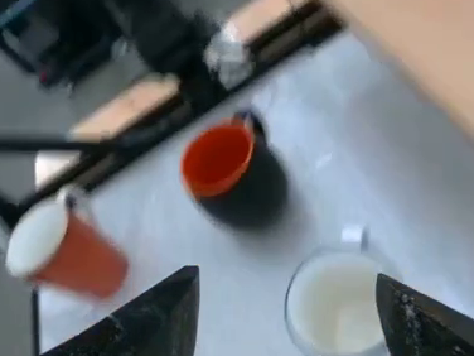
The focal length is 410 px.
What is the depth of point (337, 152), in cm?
48.6
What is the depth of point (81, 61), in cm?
260.4
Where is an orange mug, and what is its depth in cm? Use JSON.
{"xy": [59, 253], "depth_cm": 43.7}
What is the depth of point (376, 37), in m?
0.340
